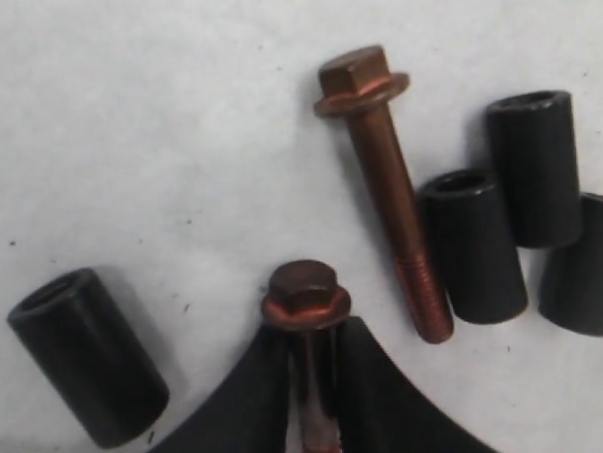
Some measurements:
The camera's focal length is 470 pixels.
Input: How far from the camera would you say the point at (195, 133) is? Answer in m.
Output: 0.098 meters
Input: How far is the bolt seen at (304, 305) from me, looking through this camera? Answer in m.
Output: 0.099 meters
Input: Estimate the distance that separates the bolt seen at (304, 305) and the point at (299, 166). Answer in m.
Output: 0.030 meters
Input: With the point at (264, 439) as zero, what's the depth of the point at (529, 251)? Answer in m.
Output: 0.052 meters
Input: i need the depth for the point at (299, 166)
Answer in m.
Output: 0.105 meters
